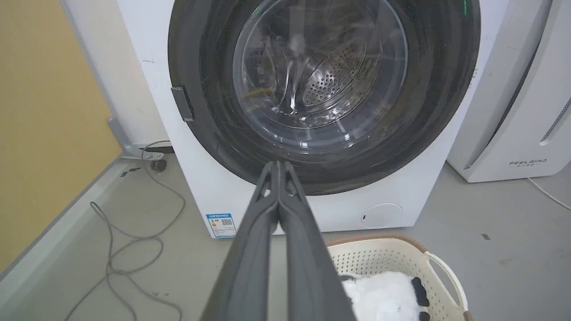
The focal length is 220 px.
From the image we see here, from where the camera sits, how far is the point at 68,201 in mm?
759

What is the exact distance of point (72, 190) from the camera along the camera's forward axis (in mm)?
775

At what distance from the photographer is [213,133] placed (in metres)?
0.41

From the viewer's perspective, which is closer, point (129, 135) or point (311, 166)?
point (311, 166)

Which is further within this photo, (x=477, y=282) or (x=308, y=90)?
(x=477, y=282)

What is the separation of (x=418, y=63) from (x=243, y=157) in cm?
35.3

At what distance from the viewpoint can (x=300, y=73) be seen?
417 millimetres

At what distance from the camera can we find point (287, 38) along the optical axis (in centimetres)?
37.4

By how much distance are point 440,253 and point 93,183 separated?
1248 millimetres

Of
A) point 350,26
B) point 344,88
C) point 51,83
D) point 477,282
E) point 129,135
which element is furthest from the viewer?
point 129,135

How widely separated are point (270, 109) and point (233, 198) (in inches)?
9.83

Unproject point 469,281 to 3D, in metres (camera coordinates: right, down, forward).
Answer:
(0.480, 0.329, 0.525)

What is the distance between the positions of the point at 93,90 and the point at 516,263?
1.54 m

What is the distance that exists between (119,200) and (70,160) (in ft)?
0.75

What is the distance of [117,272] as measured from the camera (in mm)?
627

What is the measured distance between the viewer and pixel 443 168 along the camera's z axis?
0.87 meters

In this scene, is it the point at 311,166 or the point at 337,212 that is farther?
the point at 337,212

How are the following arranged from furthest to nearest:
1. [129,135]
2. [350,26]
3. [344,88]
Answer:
[129,135]
[344,88]
[350,26]

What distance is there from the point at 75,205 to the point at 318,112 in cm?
96.6

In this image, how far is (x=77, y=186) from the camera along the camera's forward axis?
79.3cm

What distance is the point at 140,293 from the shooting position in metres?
0.57

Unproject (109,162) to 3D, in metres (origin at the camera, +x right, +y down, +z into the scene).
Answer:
(-0.755, 0.039, 0.938)

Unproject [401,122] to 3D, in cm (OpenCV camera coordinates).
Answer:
(22.3, -5.9, 40.4)
